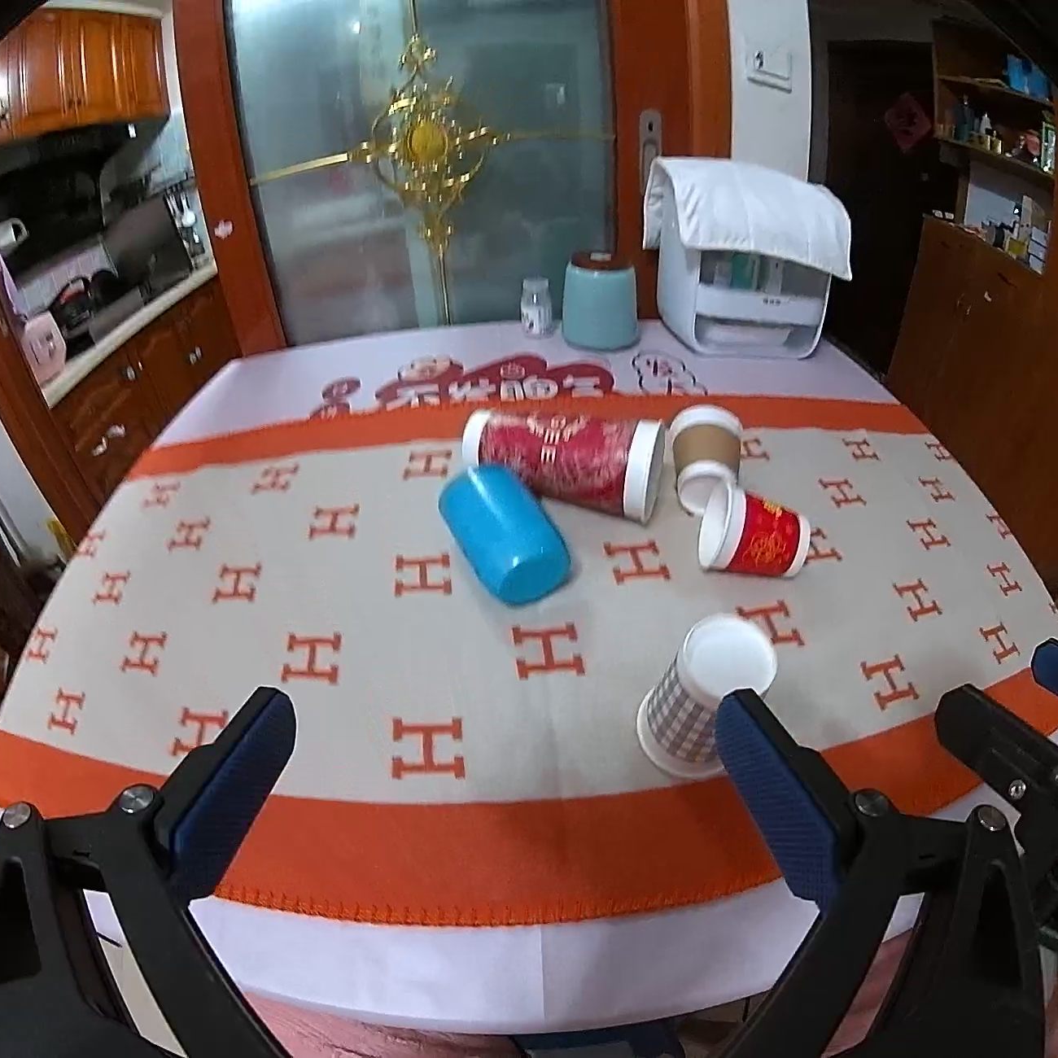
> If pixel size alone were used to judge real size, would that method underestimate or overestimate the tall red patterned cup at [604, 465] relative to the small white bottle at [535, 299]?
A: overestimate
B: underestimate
A
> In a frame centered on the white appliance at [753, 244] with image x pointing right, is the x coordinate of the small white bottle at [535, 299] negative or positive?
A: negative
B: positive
A
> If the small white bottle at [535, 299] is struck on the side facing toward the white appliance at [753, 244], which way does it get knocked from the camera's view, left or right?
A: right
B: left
B
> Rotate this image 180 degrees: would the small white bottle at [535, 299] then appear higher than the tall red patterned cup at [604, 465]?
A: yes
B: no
B
